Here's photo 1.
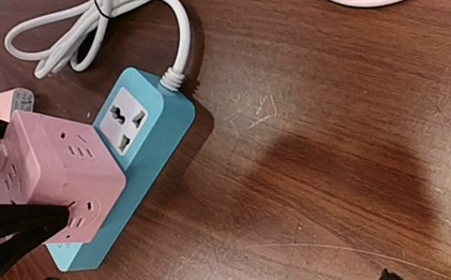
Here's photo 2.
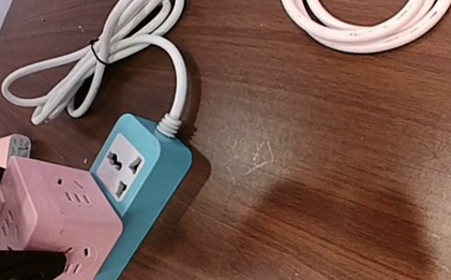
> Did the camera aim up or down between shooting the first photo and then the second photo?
up
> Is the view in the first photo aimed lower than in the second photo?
yes
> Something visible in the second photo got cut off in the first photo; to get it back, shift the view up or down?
up
